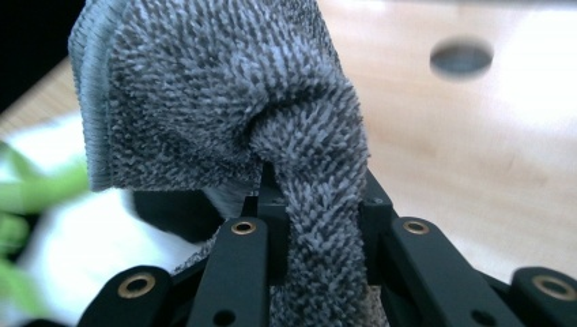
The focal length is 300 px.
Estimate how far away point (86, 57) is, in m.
0.075
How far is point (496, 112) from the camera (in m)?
0.230
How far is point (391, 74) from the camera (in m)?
0.282
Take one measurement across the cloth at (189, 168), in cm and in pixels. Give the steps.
Real size ~ 8.3 cm
Opposite edges: (89, 179), (367, 149)
Apparent size = sqrt((367 - 89)**2 + (179 - 149)**2) = 280 px
